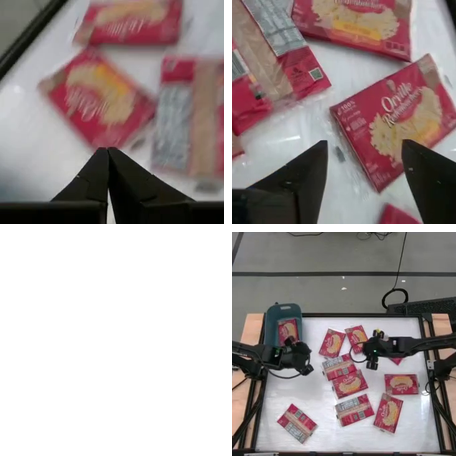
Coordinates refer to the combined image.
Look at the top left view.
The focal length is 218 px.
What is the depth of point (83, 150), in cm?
27.8
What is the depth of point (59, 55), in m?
0.36
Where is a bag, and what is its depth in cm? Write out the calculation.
Pixel: (102, 100)
Edges: (74, 126), (124, 76)
Size in pixels = sqrt((124 - 74)^2 + (126 - 76)^2) = 71 px
True size: about 9.6 cm
Depth = focal length * true size / size in pixels = 218 * 9.6 / 71 = 29.5 cm
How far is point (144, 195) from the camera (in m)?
0.06
